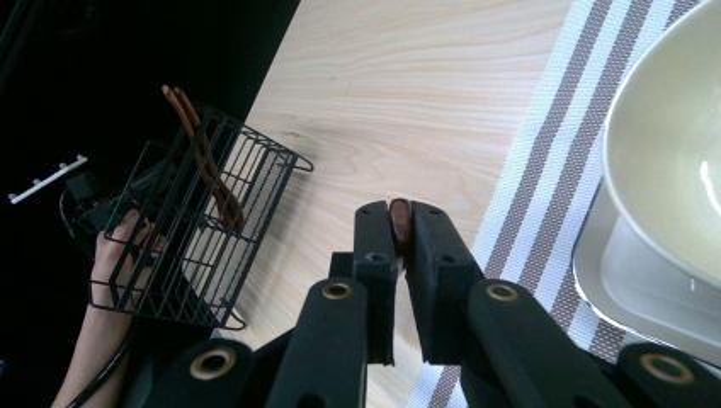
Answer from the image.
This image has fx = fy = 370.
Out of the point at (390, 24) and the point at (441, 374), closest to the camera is the point at (441, 374).
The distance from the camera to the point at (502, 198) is 24.2 cm.
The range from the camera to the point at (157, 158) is 104.4 cm.
